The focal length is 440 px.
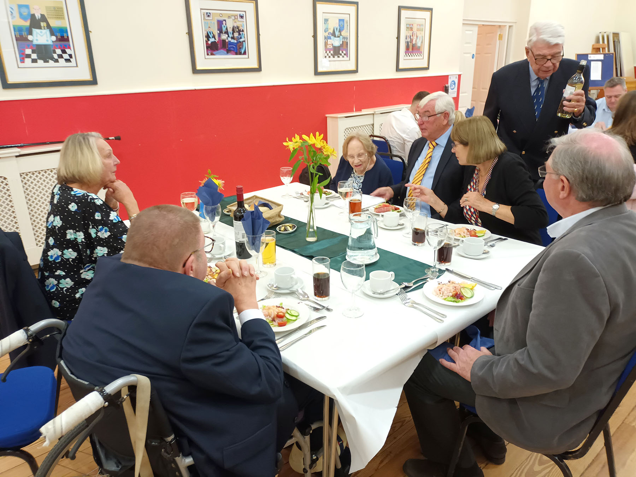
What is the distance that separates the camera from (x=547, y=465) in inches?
72.8

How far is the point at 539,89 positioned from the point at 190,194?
97.3 inches

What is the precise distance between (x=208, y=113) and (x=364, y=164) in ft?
6.71

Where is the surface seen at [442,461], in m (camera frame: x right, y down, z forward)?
(0.49, 0.88, 1.73)

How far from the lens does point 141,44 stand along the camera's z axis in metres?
3.93

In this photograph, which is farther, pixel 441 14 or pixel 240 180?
pixel 441 14

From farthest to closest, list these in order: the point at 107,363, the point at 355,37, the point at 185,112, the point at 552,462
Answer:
the point at 355,37, the point at 185,112, the point at 552,462, the point at 107,363

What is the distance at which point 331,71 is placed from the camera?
17.7ft

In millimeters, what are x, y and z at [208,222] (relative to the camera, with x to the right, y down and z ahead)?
(-597, -90, 2393)

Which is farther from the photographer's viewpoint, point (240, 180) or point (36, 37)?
point (240, 180)

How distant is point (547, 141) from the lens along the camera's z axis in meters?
2.97

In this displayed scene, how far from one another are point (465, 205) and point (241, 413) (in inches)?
65.4

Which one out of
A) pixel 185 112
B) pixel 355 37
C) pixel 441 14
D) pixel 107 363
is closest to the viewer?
pixel 107 363

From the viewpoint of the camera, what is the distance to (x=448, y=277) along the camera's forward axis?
5.89 feet

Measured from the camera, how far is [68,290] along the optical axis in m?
2.01

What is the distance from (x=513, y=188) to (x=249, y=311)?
1595mm

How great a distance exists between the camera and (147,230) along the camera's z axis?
121cm

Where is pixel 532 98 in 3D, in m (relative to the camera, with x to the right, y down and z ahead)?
(1.49, -0.98, 3.05)

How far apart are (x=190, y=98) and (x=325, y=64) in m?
1.81

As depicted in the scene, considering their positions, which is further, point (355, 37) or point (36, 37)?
point (355, 37)

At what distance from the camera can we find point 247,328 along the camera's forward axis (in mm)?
1316

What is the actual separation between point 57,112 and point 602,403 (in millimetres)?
4120

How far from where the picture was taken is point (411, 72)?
6469 mm
